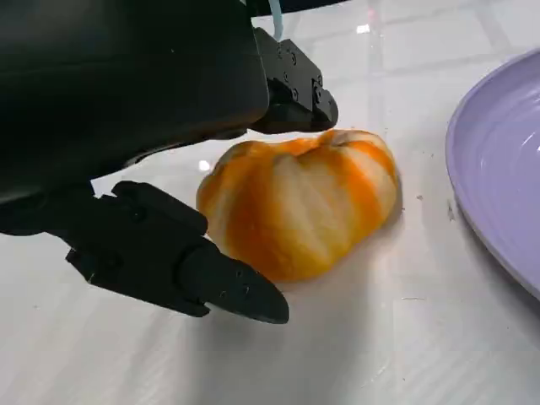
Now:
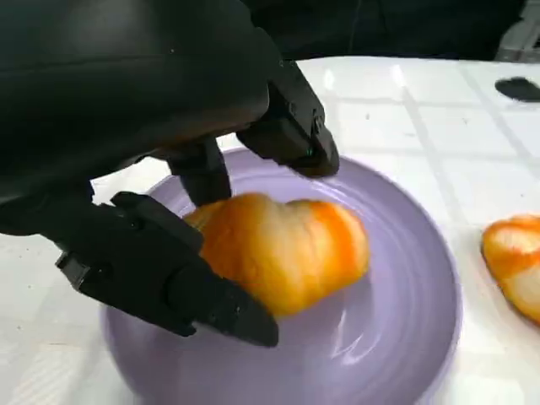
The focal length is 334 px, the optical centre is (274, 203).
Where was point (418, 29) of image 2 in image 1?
out of view
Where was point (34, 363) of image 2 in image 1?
[394, 332]
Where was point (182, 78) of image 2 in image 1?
on the gripper
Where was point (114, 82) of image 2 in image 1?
on the gripper
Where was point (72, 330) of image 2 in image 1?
[421, 292]
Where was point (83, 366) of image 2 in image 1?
[468, 338]
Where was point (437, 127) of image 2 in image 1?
out of view
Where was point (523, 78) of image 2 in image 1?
out of view
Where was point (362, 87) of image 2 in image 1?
out of view
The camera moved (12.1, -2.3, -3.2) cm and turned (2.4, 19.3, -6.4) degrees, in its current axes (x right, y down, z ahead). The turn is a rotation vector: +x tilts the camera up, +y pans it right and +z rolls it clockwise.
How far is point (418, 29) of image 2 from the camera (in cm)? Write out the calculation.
Match in image 1: out of view, so can't triangulate
Depth by eye: about 57.6 cm
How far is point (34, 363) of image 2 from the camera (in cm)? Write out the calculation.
Match in image 1: (394, 332)
Lens distortion: small
Corrected for the turn = (394, 332) rotated by (-2.4, -19.3, 6.4) degrees = (263, 347)
Disparity in x = 263 - 34 = 229 px
Pixels from centre = 263 - 274 = -11 px
Depth = (focal length * move right - pixels from centre * move ahead) / disparity = (334 * 12.1 - (-11) * (-3.2)) / 229 = (4041.4 - 35.2) / 229 = 4006.2 / 229 = 17.5 cm
